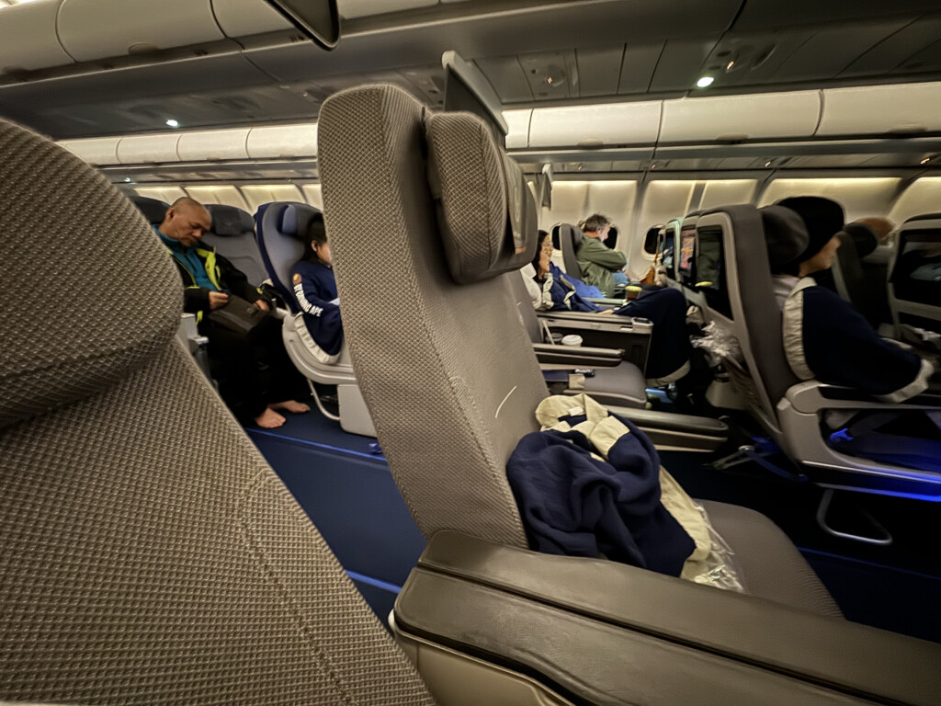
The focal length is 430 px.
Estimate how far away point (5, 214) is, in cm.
31.2
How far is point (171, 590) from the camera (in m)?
0.362
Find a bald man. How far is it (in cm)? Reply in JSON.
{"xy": [224, 342], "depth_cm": 201.3}
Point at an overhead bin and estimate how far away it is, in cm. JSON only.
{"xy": [741, 117], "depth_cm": 324.9}
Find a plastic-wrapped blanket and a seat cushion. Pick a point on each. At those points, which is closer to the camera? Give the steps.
Plastic-wrapped blanket: at (611, 496), depth: about 64.9 cm
Seat cushion: at (771, 559), depth: about 74.0 cm
Compare the depths: 64.9 < 74.0
Closer to the camera: plastic-wrapped blanket
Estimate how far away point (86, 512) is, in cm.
34.6
